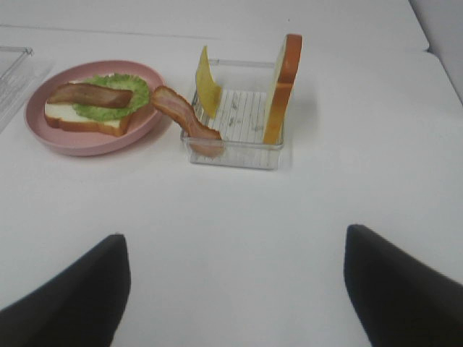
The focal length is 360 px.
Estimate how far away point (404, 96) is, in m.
0.587
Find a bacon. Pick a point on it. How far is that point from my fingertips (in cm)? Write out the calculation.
Where the fingertips would meet: at (231, 254), depth ≈ 12.0 cm
Bacon: at (69, 93), depth ≈ 54.8 cm
Forward = object depth - fingertip depth = 54.8 - 12.0 = 42.8 cm
Right of the fingertips ≈ -24.3 cm
Down from the fingertips ≈ -13.2 cm
Total distance = √(forward² + right² + down²) = √(42.8² + (-24.3)² + (-13.2)²) = 51.0 cm
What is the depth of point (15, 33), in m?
0.741
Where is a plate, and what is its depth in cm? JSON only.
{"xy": [66, 142], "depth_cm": 51.6}
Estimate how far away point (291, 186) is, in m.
0.465
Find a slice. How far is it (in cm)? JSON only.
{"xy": [286, 64], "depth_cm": 43.9}
